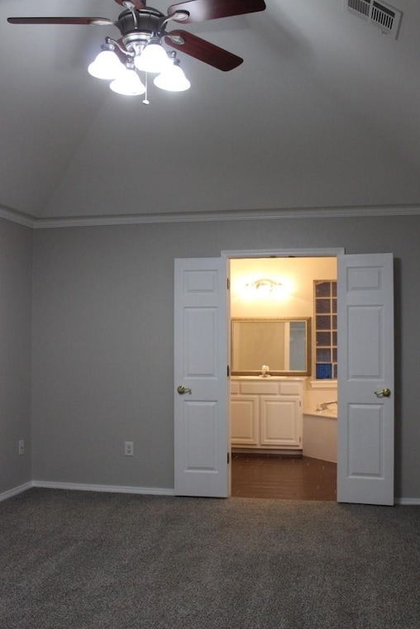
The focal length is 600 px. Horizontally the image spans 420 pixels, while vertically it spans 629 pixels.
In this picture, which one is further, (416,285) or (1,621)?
(416,285)

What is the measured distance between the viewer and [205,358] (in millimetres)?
5348

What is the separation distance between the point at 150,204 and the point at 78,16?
186 centimetres

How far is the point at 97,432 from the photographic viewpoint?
5.62 m

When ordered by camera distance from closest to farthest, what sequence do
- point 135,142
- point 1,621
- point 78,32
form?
point 1,621 → point 78,32 → point 135,142

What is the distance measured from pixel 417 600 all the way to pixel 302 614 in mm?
671

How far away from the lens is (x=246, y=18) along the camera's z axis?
3683mm

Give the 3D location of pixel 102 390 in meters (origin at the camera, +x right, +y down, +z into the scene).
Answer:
(-1.00, 0.71, 5.62)

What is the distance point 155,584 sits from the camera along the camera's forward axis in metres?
3.46

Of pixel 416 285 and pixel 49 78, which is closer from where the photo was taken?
pixel 49 78

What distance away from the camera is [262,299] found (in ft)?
26.5

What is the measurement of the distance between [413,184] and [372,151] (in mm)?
479

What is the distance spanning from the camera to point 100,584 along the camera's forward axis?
3.46 metres

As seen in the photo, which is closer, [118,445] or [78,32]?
[78,32]

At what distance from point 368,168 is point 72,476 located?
12.6 ft

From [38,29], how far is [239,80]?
139cm

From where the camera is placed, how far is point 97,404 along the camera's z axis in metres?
5.63

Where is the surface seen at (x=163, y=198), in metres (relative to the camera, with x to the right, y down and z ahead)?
(-0.41, -1.03, 5.35)

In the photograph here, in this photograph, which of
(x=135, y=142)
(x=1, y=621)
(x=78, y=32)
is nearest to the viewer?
(x=1, y=621)

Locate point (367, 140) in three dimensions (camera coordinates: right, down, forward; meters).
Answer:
(1.23, -1.36, 4.69)

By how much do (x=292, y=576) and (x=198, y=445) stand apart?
1898 mm

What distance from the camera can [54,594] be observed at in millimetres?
3331

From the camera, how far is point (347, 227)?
530 cm
